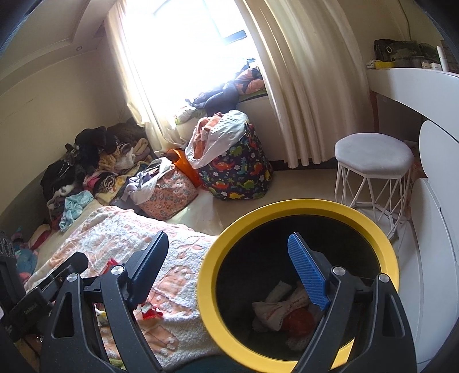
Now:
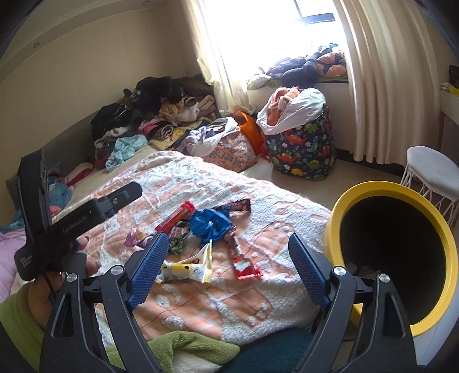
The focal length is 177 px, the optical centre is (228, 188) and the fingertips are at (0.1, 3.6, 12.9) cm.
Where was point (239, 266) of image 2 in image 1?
[143, 309]
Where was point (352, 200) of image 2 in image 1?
[237, 234]
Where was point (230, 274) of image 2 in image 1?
[140, 316]
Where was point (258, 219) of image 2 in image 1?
[162, 265]
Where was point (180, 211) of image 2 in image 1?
[106, 268]
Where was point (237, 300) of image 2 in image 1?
[149, 336]
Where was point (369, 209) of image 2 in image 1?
[272, 231]
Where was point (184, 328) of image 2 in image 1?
[118, 358]
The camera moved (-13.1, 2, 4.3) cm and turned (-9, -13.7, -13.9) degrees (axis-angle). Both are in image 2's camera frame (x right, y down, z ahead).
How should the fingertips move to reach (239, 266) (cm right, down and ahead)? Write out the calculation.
In image 1: (143, 309)
Lens distortion: too large to triangulate
Estimated depth ≈ 21.9 cm
Right of the camera ≈ 1.4 cm
Down from the camera ≈ 10.4 cm
From the fingertips = (right, down, depth) − fingertips = (1.4, 10.4, 21.9) − (0.1, 3.6, 12.9) = (1.3, 6.8, 9.0) cm
Would closing now pinch that exact spot? no
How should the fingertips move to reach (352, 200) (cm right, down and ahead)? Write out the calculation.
In image 1: (237, 234)
Lens distortion: too large to triangulate
Estimated depth ≈ 22.3 cm
Right of the camera ≈ 19.2 cm
Down from the camera ≈ 1.8 cm
From the fingertips = (right, down, depth) − fingertips = (19.2, 1.8, 22.3) − (0.1, 3.6, 12.9) = (19.1, -1.8, 9.4) cm
Would closing now pinch that exact spot? no
